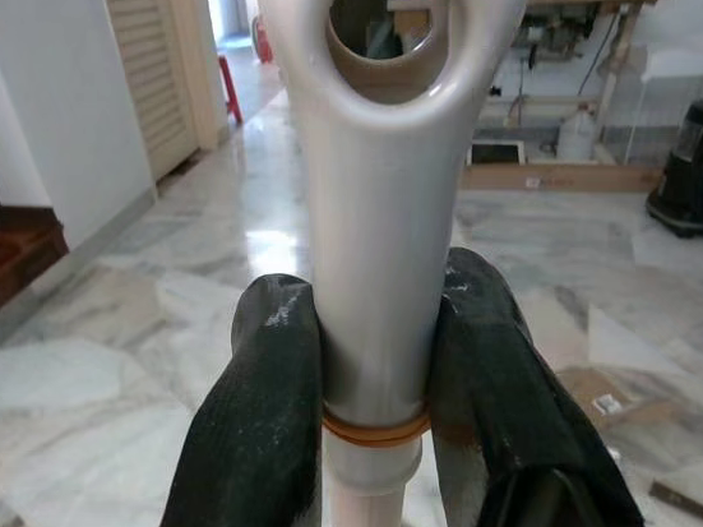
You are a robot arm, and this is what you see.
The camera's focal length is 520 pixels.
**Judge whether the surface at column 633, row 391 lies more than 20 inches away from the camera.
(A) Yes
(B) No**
A

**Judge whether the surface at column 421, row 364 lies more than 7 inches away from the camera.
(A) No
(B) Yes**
A

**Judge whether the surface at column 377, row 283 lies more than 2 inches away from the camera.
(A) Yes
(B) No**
A

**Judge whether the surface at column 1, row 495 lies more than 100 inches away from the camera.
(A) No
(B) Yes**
A

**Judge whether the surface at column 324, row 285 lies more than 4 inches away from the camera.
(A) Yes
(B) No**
B

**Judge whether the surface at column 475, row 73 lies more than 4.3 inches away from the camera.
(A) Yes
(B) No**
B

